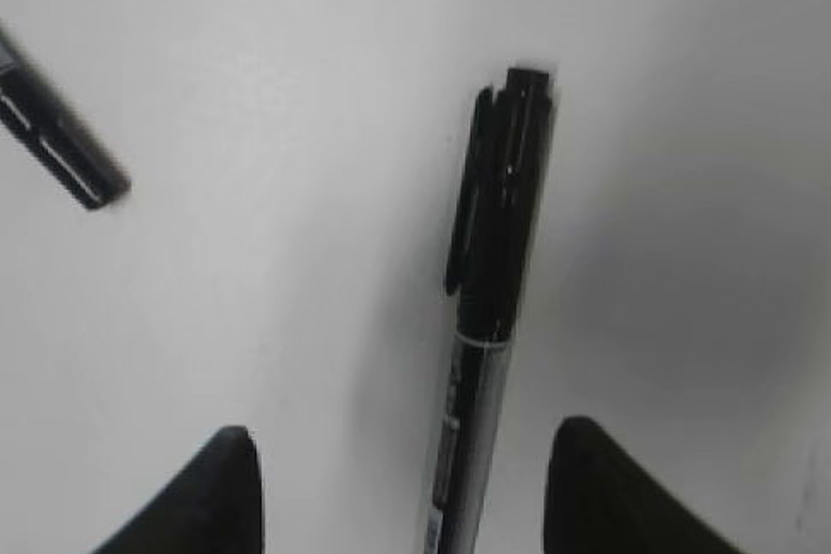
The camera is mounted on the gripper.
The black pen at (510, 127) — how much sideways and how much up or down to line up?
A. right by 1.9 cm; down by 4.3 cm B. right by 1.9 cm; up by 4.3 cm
B.

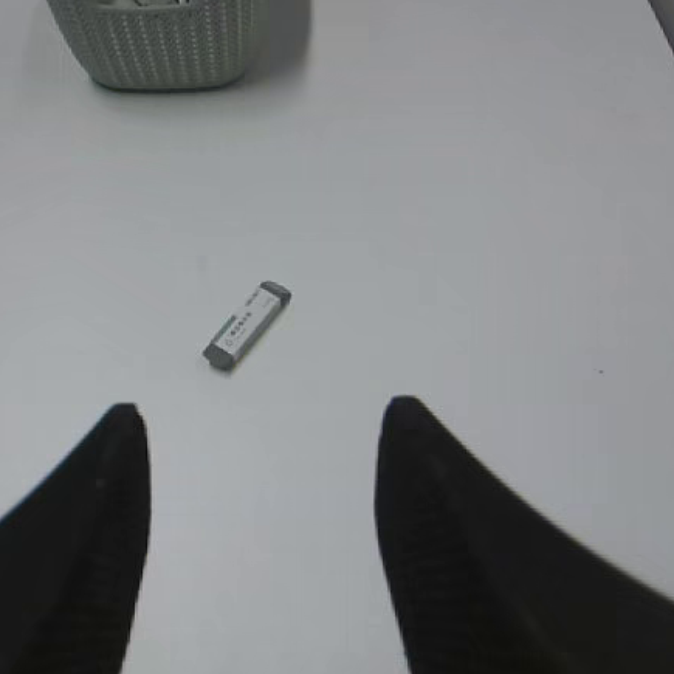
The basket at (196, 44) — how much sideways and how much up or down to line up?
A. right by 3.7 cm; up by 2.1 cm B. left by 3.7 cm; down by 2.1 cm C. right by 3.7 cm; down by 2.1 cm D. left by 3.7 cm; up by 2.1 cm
D.

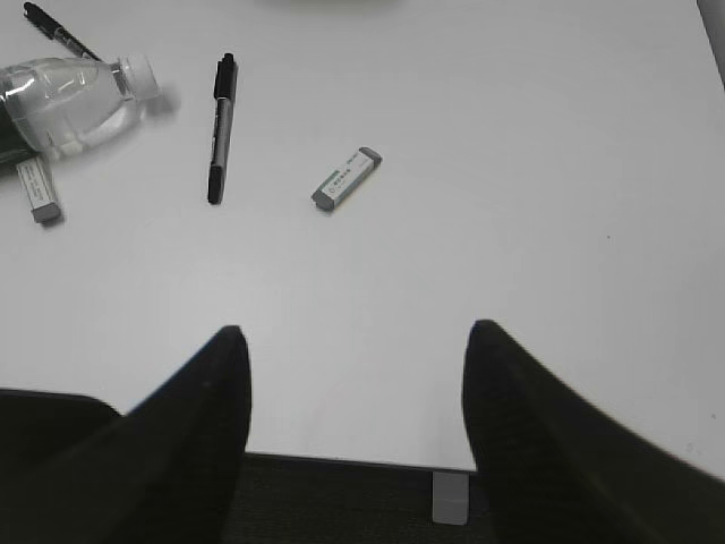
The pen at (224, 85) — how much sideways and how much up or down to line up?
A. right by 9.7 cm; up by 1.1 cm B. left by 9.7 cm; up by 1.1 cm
B.

